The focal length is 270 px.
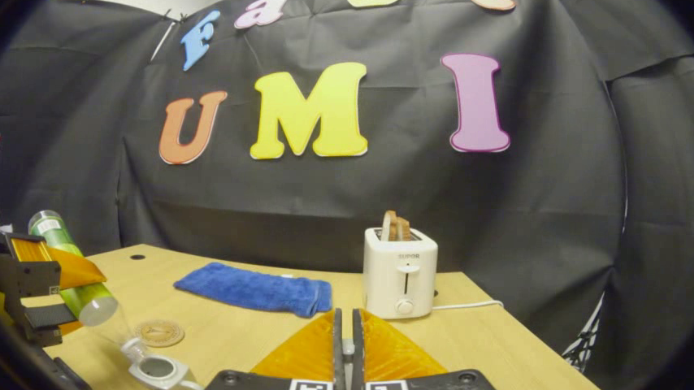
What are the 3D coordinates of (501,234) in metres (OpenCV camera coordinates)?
(0.397, 0.106, 0.597)

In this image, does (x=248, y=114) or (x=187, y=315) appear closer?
(x=187, y=315)

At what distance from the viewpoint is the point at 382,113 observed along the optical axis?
2.150ft

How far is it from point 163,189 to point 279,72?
2.051ft

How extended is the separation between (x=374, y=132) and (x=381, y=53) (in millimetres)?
273

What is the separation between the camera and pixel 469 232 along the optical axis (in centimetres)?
63.9

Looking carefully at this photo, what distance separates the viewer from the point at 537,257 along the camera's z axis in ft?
1.819

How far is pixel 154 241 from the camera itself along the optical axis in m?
0.878

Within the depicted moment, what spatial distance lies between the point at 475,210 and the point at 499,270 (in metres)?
0.200

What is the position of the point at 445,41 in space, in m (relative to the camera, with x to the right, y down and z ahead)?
(0.274, -0.492, 0.596)

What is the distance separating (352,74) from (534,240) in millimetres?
697

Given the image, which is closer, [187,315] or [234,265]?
[187,315]

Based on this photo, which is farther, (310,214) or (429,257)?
(310,214)

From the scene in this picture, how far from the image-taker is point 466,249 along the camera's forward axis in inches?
25.71

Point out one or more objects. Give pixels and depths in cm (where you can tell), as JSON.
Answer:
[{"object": "wooden table", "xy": [518, 369], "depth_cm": 23.2}, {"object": "white toaster", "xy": [399, 272], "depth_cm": 43.5}, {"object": "coaster", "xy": [159, 333], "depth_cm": 30.8}, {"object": "blue cloth", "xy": [255, 288], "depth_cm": 54.3}, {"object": "teapot", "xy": [157, 372]}, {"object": "tilted bottle", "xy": [89, 303]}]

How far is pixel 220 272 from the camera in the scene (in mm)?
623

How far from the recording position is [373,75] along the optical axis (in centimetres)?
66.0

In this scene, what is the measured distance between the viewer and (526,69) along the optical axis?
0.522 m
